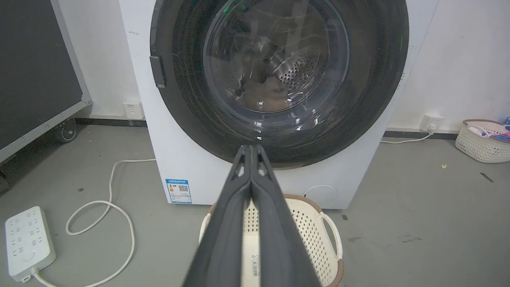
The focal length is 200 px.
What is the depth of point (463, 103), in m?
1.044
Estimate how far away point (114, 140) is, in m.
1.008
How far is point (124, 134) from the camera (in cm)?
105.8
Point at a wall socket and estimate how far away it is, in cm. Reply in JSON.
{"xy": [432, 118], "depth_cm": 105.9}
